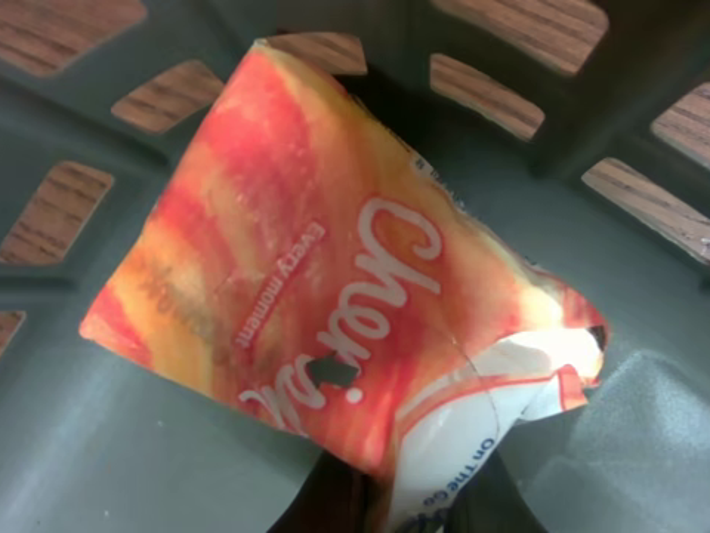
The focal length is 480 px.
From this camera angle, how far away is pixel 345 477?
0.227 feet

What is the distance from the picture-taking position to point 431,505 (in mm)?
62

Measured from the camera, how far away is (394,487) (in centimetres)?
6.6

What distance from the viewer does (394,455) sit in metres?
0.07

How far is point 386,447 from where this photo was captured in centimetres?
7.2

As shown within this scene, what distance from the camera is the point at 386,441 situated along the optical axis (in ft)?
0.23
